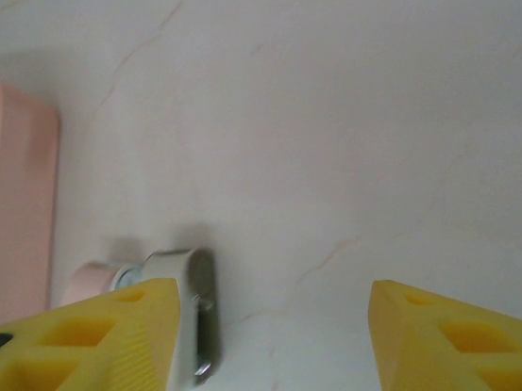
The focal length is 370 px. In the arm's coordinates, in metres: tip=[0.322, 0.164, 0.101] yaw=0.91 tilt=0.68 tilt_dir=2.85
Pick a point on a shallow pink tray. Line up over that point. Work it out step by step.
Shallow pink tray: pixel (13, 127)
Where the gripper would land: (324, 263)
Error right in the image ≈ -0.166 m
Error up in the image ≈ 0.070 m
Image right, in the arm's axes = (cos(yaw), sin(yaw)) = (cos(0.91), sin(0.91)) = (0.614, 0.790)
Image up, in the arm's axes = (-sin(yaw), cos(yaw)) = (-0.790, 0.614)
Move = error right × image right + error up × image up = -0.166 × (0.614, 0.790) + 0.070 × (-0.790, 0.614) = (-0.157, -0.088) m
Goal = tip + move = (0.322, 0.164) + (-0.157, -0.088) = (0.165, 0.076) m
Length of the move = √((-0.157)² + (-0.088)²) = 0.180 m
Lined up to begin with (within 0.02 m)? 0.180 ≥ 0.02, so no
